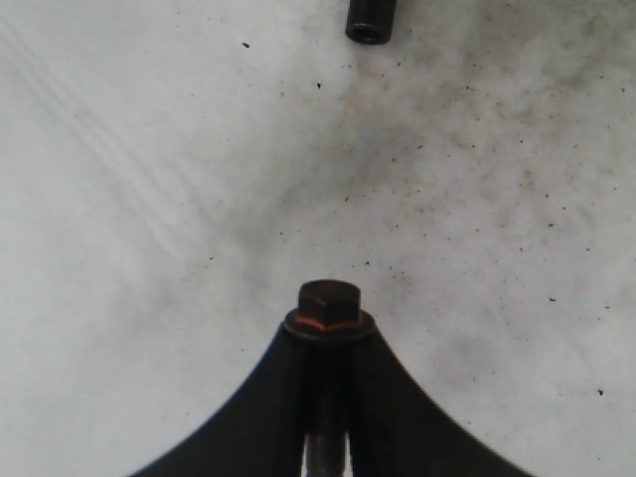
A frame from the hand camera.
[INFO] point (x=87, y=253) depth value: 20.1 cm
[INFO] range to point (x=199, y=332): 19.8 cm
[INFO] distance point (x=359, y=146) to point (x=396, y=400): 12.9 cm
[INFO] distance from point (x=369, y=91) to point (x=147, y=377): 14.5 cm
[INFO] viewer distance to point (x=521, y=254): 19.3 cm
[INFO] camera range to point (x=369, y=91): 19.6 cm
